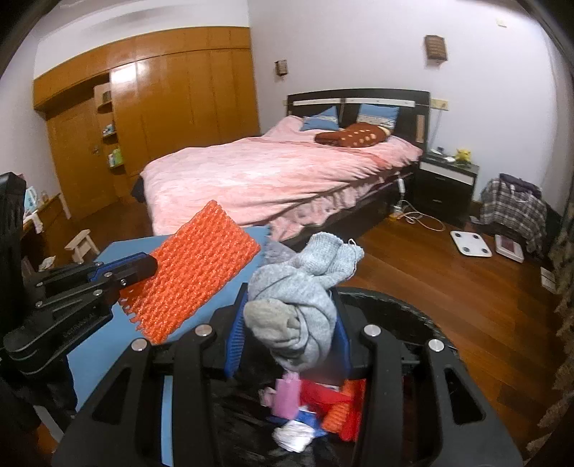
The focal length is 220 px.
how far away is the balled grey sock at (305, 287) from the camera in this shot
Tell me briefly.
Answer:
Roughly 0.091m.
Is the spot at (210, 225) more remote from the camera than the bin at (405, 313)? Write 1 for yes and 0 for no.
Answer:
0
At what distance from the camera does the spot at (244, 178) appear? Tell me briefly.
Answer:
0.916m from the camera.
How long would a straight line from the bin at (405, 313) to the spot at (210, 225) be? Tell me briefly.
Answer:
0.305m or so.
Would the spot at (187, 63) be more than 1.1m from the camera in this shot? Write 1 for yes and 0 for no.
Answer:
1
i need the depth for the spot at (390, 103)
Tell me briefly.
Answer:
Approximately 1.603m.
